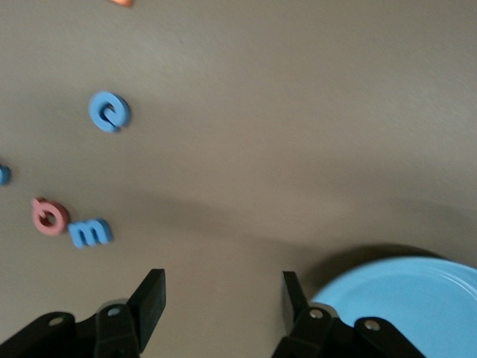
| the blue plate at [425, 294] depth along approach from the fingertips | 3 inches |
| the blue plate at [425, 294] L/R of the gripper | right |
